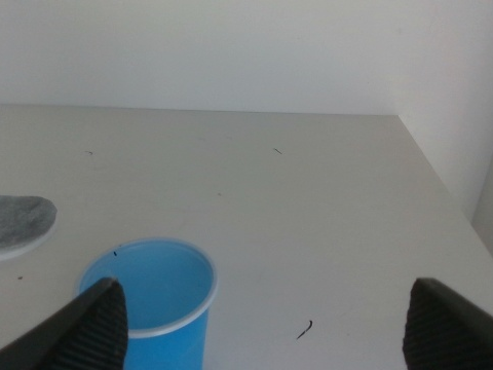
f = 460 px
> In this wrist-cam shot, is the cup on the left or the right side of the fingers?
left
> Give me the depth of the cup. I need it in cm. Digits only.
27.4
